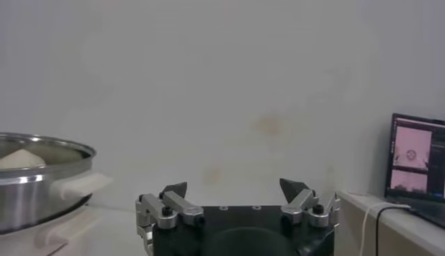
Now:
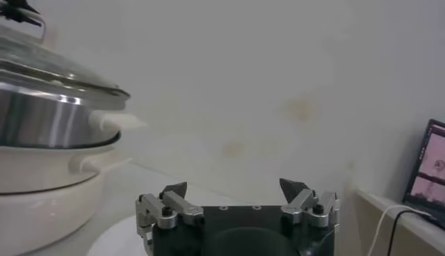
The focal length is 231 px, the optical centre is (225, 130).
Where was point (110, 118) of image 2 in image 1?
[71, 186]
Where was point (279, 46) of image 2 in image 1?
[239, 72]
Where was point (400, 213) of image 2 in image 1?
[380, 212]
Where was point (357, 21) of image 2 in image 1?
[307, 36]
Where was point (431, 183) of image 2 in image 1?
[407, 173]
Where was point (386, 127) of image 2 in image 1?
[355, 128]
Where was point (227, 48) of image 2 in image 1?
[191, 82]
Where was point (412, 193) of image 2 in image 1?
[392, 187]
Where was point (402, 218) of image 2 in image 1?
[382, 216]
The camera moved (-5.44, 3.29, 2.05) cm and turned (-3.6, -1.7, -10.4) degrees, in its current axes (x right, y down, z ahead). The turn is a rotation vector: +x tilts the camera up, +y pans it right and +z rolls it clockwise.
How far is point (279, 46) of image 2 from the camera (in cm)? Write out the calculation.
Same point in image 1: (239, 72)
Lens distortion: small
With the camera's turn undone = (239, 72) rotated by (3.6, 1.7, 10.4) degrees = (258, 60)
Disparity in x = 258 - 279 = -21 px
Pixels from centre = 258 - 225 = 33 px
Depth = (focal length · move right - pixels from centre · move ahead) / disparity = (231 · (-5.44) - 33 · 2.05) / (-21) = (-1256.64 - 67.65) / (-21) = -1324.29 / (-21) = 63.1 cm
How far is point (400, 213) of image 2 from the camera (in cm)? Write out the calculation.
Same point in image 1: (380, 212)
Lens distortion: small
With the camera's turn undone = (380, 212) rotated by (3.6, 1.7, 10.4) degrees = (370, 224)
Disparity in x = 370 - 400 = -30 px
Pixels from centre = 370 - 225 = 145 px
Depth = (focal length · move right - pixels from centre · move ahead) / disparity = (231 · (-5.44) - 145 · 2.05) / (-30) = (-1256.64 - 297.25) / (-30) = -1553.89 / (-30) = 51.8 cm
